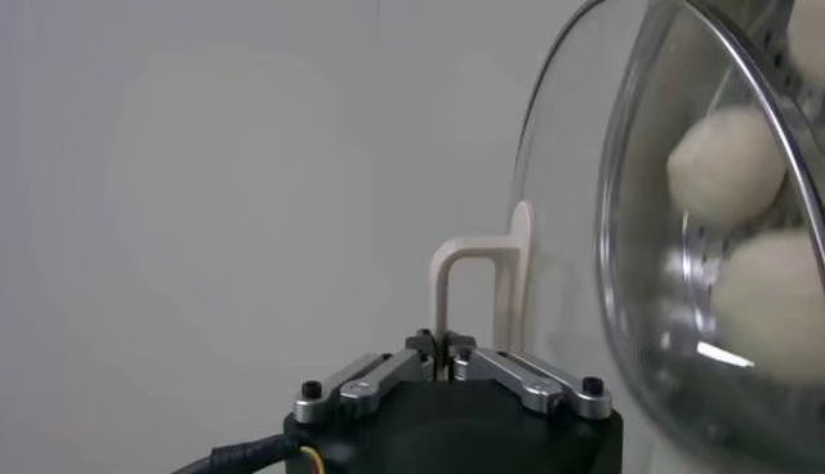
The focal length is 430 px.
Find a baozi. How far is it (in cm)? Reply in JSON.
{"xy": [728, 161], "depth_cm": 26.1}
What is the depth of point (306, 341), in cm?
61.5
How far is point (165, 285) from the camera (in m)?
0.613
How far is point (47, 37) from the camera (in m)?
0.564
